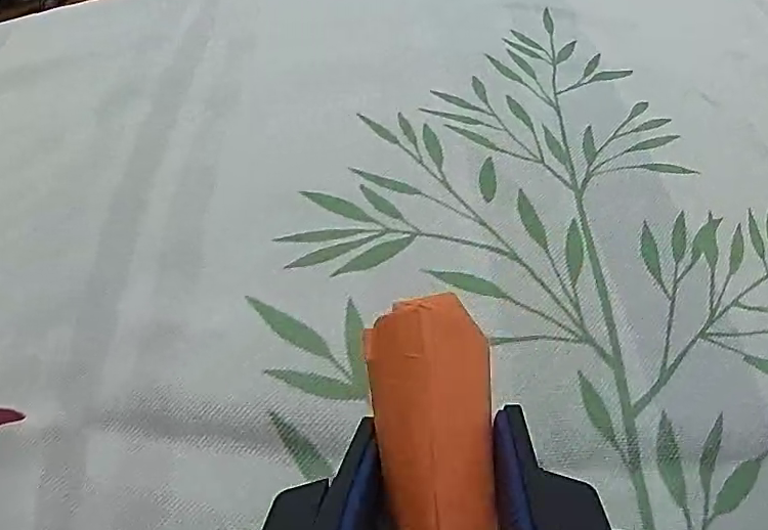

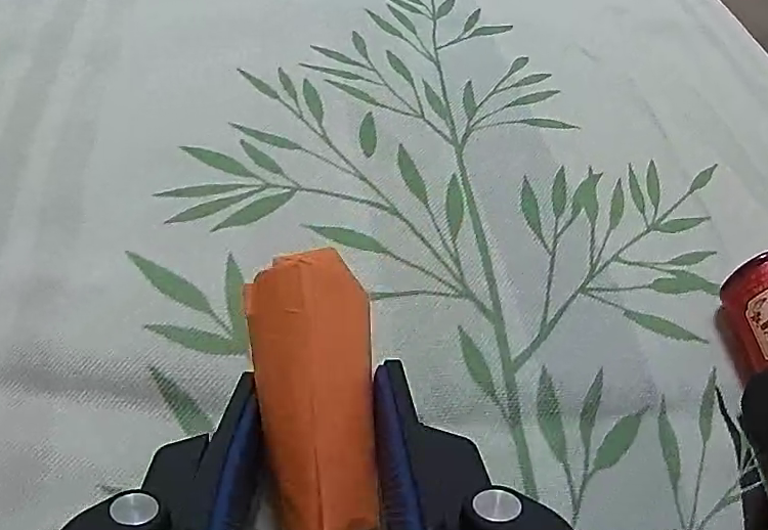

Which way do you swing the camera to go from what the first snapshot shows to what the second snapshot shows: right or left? right
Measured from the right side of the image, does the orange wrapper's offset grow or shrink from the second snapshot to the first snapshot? shrink
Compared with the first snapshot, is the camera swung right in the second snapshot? yes
